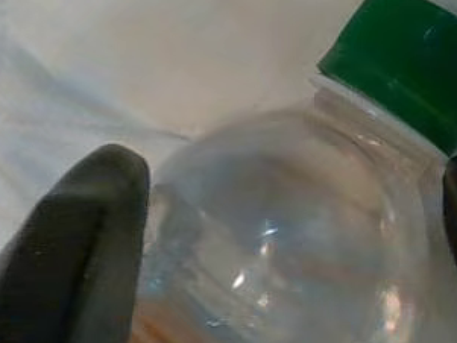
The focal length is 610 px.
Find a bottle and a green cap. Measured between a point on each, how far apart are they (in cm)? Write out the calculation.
Bottle: pixel (284, 273), depth ≈ 10.3 cm
Green cap: pixel (413, 66), depth ≈ 9.3 cm
Gap across the image ≈ 3.9 cm
Depth gap = 10.3 − 9.3 = 1.0 cm
Distance = √(gap across the image² + depth gap²) = √(3.9² + 1.0²) = 4.0 cm
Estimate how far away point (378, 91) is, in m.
0.09
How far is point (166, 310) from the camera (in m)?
0.11
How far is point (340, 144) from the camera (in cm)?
11.1
